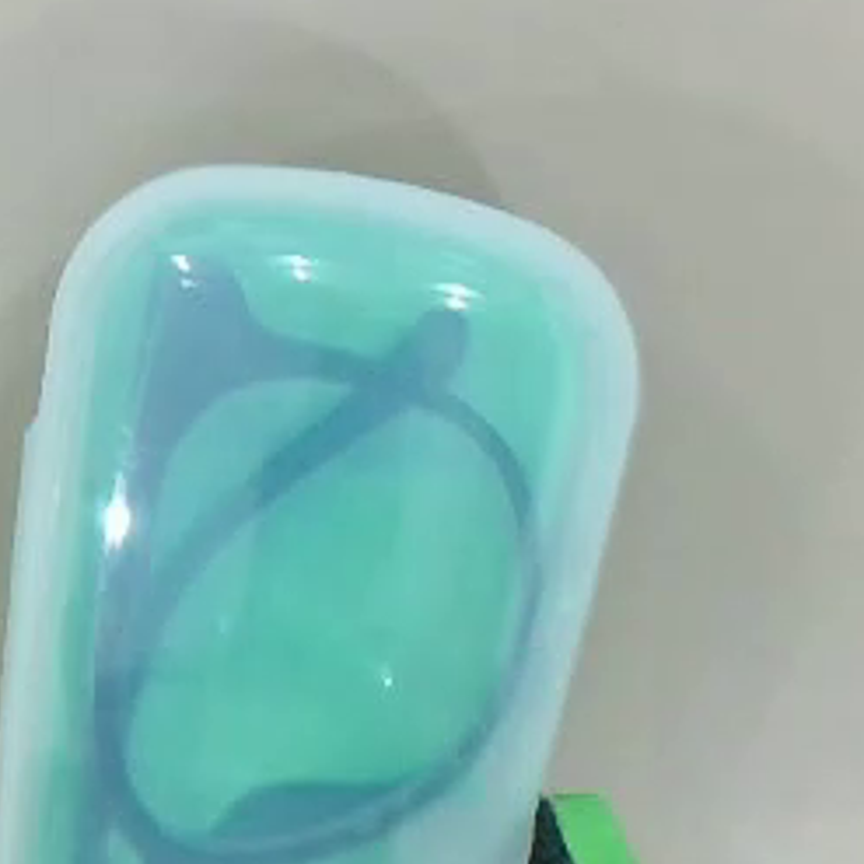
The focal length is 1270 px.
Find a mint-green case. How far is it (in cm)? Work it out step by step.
Pixel: (320, 690)
Edge pixels: (2, 688), (541, 790)
Size in the image = √((541 - 2)² + (790 - 688)²) = 549 px
Physical size ≈ 6.5 cm
Distance from the camera = focal length × physical size / size in the image = 1270 × 6.5 / 549 = 15.0 cm
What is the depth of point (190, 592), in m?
0.133
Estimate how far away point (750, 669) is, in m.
0.161
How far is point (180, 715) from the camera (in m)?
0.137
